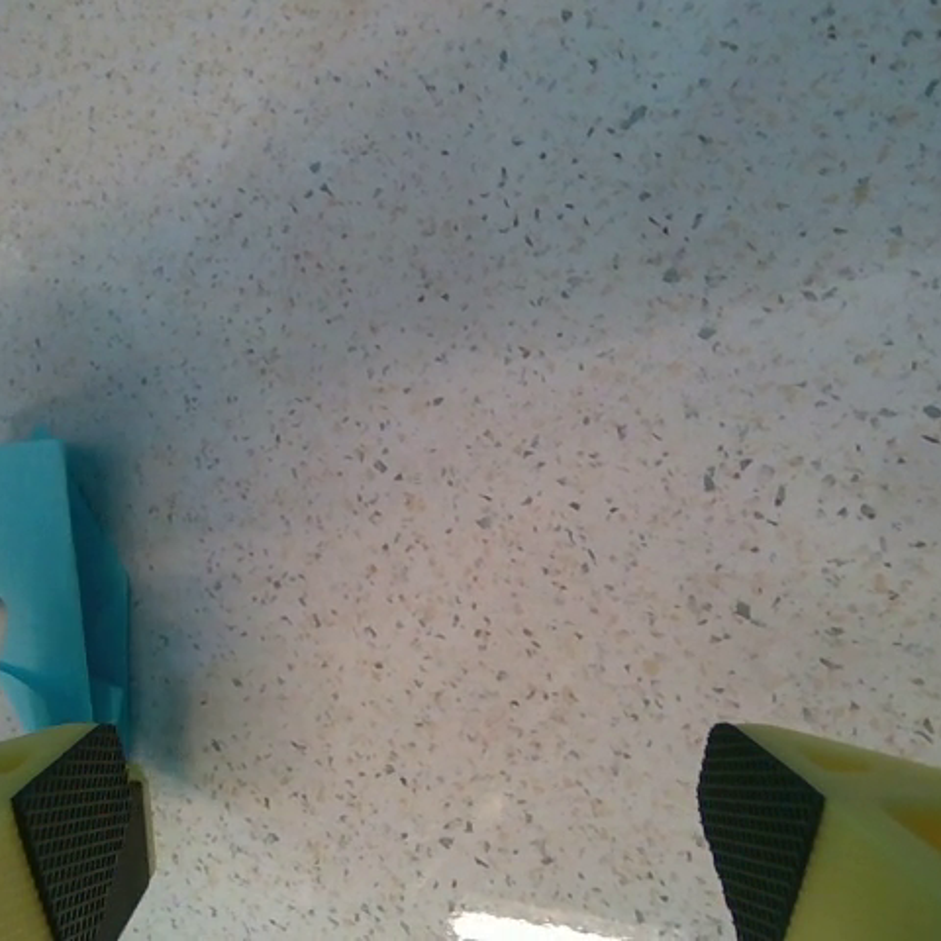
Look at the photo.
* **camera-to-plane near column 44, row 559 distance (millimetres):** 311
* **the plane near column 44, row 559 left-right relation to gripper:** left
